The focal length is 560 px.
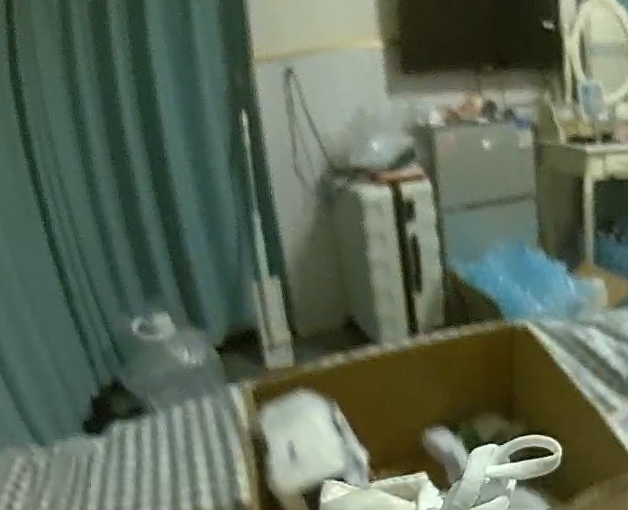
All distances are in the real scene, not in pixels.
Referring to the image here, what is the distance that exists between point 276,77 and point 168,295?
940mm

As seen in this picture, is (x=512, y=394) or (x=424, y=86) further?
(x=424, y=86)

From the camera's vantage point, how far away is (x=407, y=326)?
1952 mm

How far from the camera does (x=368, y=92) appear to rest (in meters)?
2.124

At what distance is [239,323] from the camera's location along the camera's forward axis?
232.2 cm

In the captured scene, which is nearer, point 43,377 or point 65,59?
point 43,377

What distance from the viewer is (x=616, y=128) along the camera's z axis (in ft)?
6.561

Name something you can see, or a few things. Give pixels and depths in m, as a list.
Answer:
- open cardboard box (578, 413): 0.316 m

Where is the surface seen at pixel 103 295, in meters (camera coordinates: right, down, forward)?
(-0.857, 0.117, 2.146)

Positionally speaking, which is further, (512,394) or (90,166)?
(90,166)

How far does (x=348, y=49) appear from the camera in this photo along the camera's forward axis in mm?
2079

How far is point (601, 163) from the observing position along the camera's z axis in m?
1.881

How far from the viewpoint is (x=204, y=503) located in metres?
0.421

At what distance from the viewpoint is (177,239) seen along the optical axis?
218.3 cm

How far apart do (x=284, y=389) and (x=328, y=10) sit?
6.404ft

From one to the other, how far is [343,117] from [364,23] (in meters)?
0.390

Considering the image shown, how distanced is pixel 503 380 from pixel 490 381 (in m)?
0.011

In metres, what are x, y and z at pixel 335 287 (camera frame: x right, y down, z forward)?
(0.089, 0.136, 2.296)
